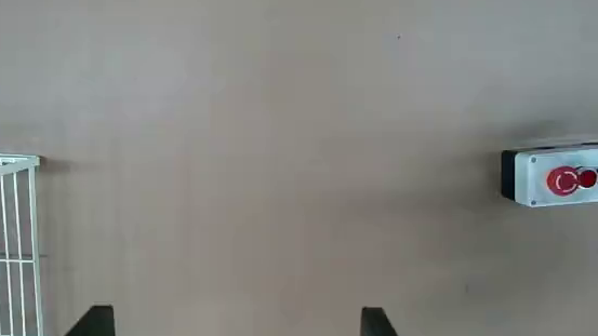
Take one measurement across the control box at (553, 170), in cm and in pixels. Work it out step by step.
Real size ≈ 7.7 cm
Opposite edges: (552, 146), (556, 204)
Size in the image = √((556 − 552)² + (204 − 146)²) = 58 px
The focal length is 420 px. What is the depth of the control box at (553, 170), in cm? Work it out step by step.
Distance from the camera = focal length × real size / size in the image = 420 × 7.7 / 58 = 55.8 cm
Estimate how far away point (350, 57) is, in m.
0.58
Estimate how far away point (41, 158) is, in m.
0.62
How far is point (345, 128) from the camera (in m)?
0.60
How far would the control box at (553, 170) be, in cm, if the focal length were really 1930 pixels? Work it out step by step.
Distance from the camera = focal length × real size / size in the image = 1930 × 7.7 / 58 = 256.2 cm
